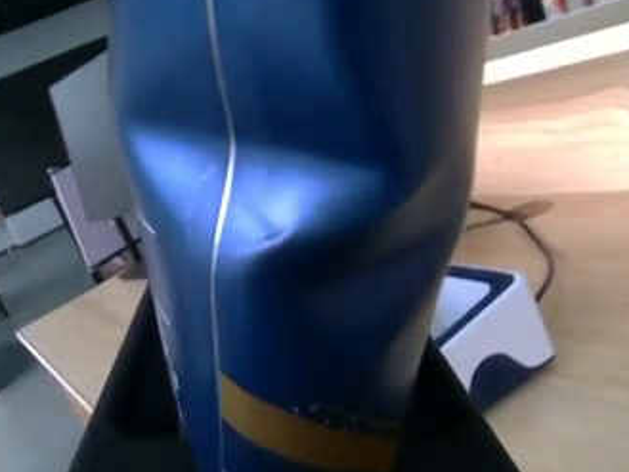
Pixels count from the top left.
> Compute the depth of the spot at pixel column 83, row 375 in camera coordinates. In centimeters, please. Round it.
79
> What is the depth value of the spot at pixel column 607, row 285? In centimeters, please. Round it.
52
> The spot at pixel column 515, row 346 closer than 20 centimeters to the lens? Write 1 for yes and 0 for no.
0
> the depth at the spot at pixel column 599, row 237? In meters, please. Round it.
0.60
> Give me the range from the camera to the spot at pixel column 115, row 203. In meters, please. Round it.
1.15
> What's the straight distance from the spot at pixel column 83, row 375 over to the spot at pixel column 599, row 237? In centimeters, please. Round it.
61
